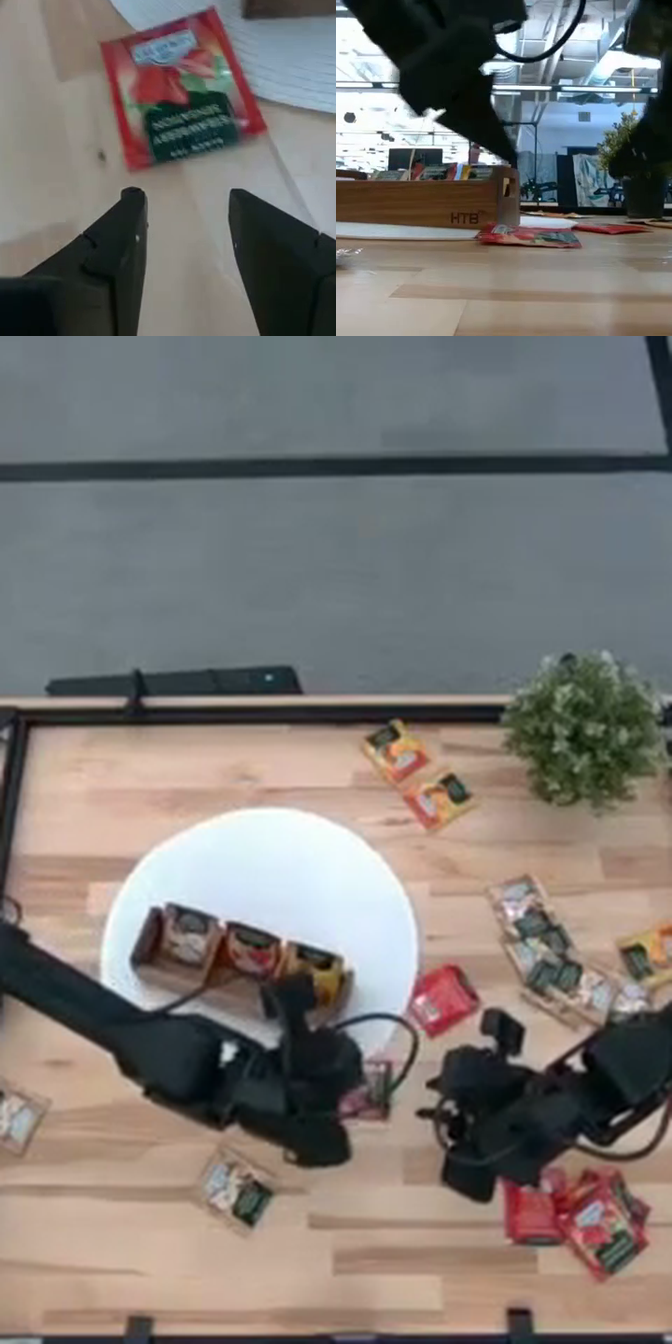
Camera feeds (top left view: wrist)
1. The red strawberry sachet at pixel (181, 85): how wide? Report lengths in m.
It's about 0.066 metres across.
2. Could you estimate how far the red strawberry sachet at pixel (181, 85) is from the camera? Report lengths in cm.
17.5 centimetres or so.
